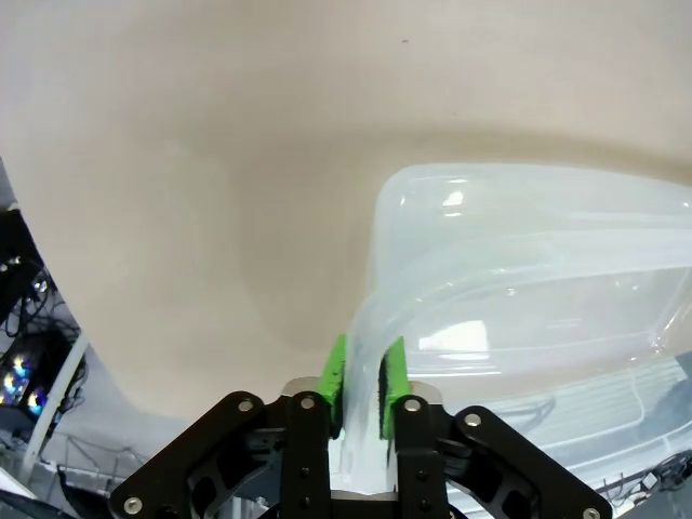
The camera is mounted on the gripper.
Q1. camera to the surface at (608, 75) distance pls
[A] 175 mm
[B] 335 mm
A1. [A]

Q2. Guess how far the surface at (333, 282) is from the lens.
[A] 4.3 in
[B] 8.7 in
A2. [B]

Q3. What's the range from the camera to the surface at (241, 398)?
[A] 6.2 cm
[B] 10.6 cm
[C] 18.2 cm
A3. [B]

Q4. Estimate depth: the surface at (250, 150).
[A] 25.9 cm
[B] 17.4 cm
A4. [B]

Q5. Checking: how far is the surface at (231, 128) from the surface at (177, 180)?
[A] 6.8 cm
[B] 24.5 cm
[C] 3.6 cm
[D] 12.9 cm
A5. [C]

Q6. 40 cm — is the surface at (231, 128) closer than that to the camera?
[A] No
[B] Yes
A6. [B]

